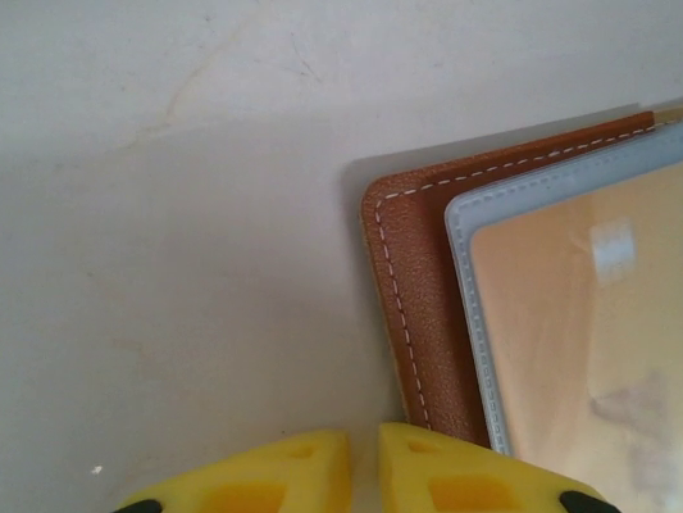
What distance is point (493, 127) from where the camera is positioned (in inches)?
3.23

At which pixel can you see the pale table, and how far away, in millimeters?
(135,141), 72 millimeters

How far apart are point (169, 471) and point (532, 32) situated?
9.2cm

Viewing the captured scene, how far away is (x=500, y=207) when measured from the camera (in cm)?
7.8

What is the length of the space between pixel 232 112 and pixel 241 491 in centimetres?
5.4

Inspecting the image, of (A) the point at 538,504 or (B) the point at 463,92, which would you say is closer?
(A) the point at 538,504

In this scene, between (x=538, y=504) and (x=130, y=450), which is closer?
(x=538, y=504)

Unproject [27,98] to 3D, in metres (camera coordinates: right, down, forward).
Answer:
(-0.043, -0.022, 0.069)

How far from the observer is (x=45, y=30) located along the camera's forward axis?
0.222 ft

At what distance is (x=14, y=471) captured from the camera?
3.04 inches

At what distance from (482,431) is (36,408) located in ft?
0.234

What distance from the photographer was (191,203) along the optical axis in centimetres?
7.5

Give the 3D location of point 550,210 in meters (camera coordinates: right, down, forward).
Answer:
(0.034, -0.007, 0.080)

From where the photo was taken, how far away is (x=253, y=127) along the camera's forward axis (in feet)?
0.246

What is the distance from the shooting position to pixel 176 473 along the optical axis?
82 mm

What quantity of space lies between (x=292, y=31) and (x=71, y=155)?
3.6cm

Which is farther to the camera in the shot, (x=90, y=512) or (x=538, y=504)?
(x=90, y=512)

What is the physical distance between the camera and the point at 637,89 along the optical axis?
8.6 centimetres
